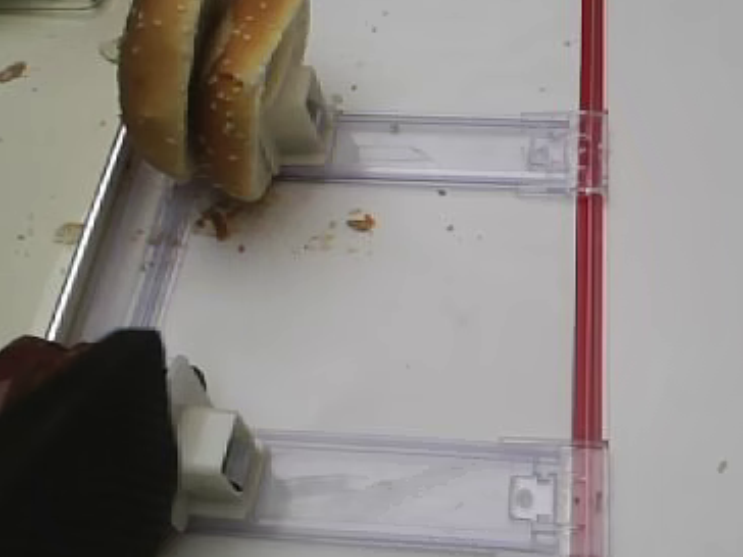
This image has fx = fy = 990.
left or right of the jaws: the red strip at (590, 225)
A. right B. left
A. right
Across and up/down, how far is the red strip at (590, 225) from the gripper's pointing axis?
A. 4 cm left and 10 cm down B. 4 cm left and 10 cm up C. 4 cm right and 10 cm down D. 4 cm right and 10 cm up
C. 4 cm right and 10 cm down
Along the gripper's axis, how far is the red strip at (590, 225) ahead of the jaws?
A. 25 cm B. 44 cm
A. 25 cm
